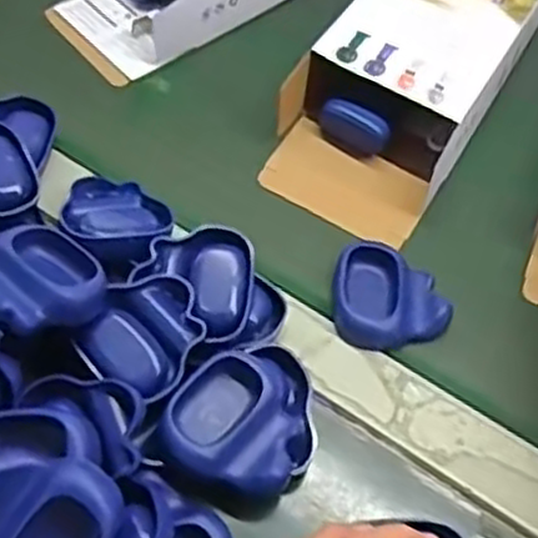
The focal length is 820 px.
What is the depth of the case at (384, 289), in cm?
44.6
